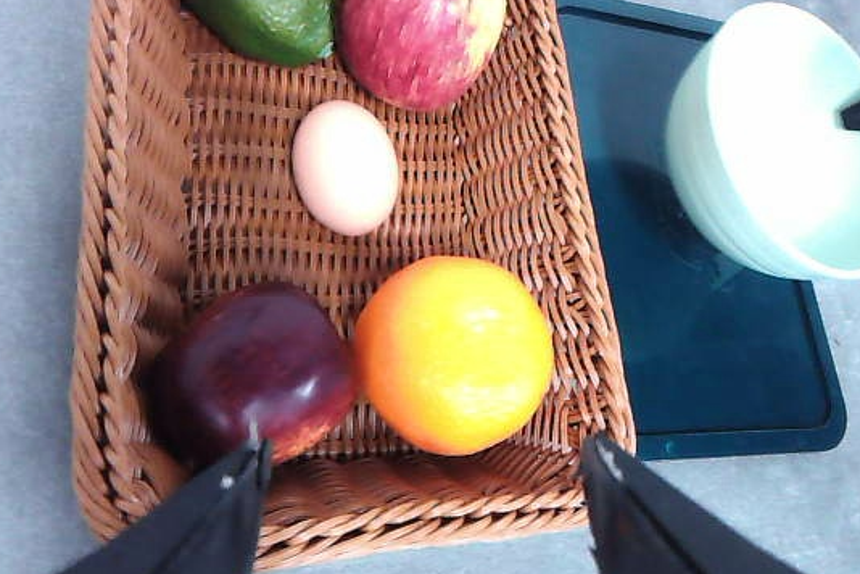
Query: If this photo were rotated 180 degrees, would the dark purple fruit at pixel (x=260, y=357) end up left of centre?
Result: No
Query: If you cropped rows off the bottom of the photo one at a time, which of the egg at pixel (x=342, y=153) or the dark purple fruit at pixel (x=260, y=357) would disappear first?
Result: The dark purple fruit
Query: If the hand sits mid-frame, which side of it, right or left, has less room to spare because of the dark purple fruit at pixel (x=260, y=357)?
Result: Left
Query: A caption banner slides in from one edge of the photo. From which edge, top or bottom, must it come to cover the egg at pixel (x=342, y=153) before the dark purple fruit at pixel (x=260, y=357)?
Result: Top
